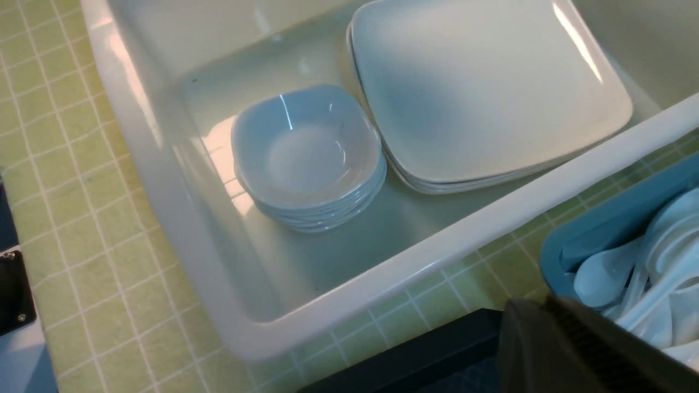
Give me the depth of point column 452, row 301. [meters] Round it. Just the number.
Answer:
0.45
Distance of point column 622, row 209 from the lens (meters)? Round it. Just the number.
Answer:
0.38
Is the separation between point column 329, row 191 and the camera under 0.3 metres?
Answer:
no
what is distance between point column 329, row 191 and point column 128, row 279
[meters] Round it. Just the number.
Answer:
0.22
